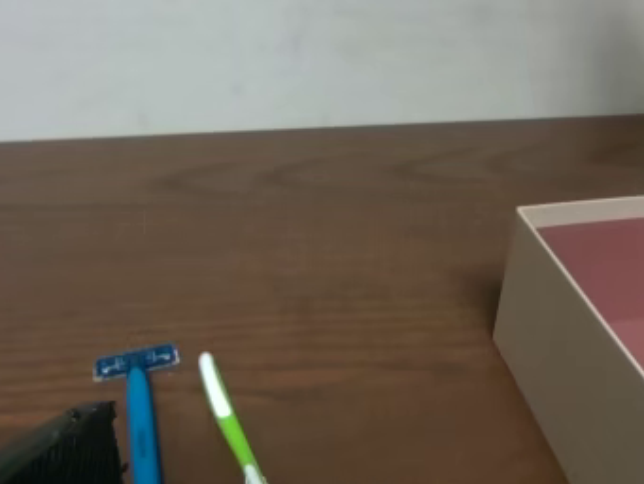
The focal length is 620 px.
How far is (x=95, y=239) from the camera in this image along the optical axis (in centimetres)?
45.8

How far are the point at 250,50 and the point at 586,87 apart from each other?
362 millimetres

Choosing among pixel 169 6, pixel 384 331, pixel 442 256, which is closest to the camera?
pixel 384 331

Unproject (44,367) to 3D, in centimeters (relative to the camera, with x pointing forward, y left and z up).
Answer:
(35.2, 14.7, -6.7)

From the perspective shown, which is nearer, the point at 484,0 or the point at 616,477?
the point at 616,477

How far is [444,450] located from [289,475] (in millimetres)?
75

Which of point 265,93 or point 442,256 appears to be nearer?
point 442,256

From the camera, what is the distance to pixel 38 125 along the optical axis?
0.59 m

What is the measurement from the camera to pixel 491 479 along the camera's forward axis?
0.28 m

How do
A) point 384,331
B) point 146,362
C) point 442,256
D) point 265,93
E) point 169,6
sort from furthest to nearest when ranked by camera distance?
point 265,93 > point 169,6 > point 442,256 > point 384,331 > point 146,362

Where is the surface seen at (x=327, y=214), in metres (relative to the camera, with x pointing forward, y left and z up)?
(0.484, -0.006, 0.022)

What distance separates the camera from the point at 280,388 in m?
0.33

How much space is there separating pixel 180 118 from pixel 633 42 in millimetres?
478

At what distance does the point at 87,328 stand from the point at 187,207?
5.58 inches

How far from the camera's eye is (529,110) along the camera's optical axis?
64.5 centimetres

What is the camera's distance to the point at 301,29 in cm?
56.5

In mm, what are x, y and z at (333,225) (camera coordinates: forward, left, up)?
(470, -10, 13)

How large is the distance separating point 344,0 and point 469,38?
0.431 ft

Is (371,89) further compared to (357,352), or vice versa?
(371,89)

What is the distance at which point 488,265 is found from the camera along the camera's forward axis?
1.394ft

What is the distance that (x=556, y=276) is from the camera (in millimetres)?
272

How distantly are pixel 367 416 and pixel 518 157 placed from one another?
0.35 meters

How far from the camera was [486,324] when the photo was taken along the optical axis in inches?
14.69
